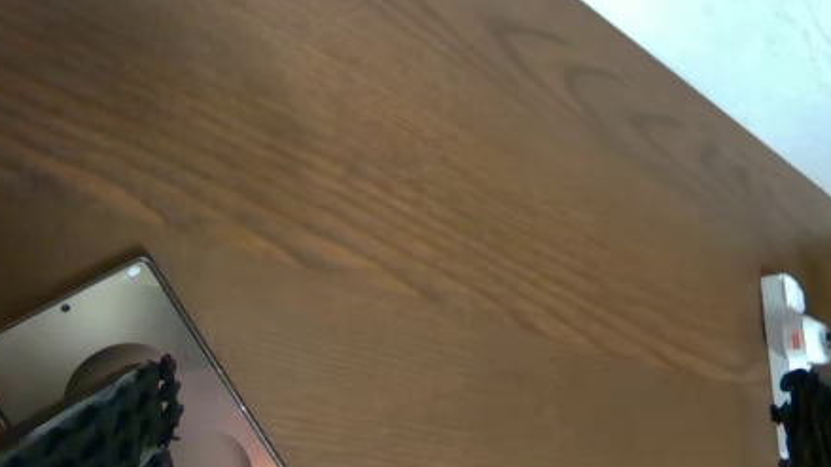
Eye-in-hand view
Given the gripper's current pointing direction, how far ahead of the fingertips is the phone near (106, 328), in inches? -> Around 6 in.
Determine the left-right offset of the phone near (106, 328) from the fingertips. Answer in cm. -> Left 17 cm.
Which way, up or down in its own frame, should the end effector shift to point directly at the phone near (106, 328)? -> Down.
